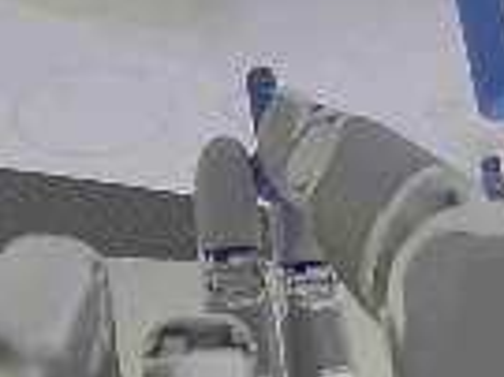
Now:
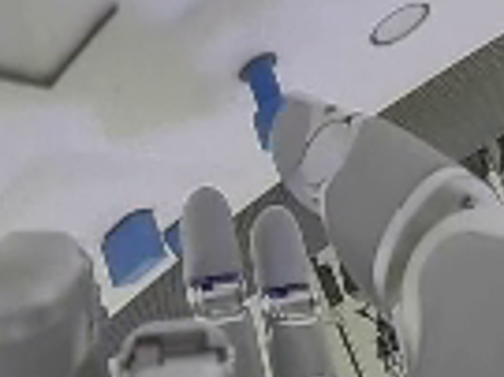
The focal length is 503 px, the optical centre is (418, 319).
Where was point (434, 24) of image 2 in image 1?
out of view
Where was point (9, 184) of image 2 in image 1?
out of view
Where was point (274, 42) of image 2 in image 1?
out of view
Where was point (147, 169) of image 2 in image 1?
out of view
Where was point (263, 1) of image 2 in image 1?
out of view
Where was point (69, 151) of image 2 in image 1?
out of view
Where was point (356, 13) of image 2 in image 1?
out of view
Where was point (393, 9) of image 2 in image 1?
out of view
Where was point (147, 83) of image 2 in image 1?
out of view
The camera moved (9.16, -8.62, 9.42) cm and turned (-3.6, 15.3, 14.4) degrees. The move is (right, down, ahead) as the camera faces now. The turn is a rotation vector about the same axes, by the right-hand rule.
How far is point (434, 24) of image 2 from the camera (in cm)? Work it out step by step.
Same point in image 1: out of view, so can't triangulate
Estimated depth ~ 18.6 cm
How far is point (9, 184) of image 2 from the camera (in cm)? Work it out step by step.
Same point in image 1: out of view, so can't triangulate
Estimated depth ~ 11.1 cm
